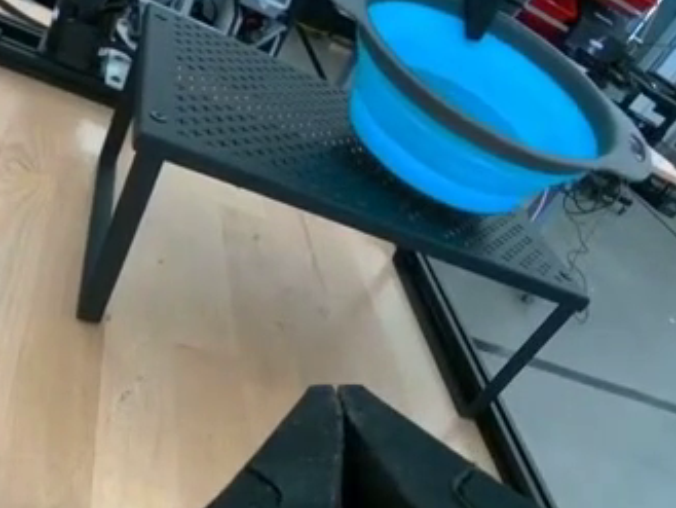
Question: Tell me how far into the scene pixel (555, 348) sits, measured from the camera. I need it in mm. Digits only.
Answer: 2792

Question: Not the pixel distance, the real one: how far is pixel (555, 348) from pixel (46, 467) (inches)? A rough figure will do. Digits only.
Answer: 106

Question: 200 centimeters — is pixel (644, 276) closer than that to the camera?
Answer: No

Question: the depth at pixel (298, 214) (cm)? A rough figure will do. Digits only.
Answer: 66

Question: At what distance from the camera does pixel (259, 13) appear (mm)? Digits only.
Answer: 2085

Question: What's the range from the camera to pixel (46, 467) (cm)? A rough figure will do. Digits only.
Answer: 31

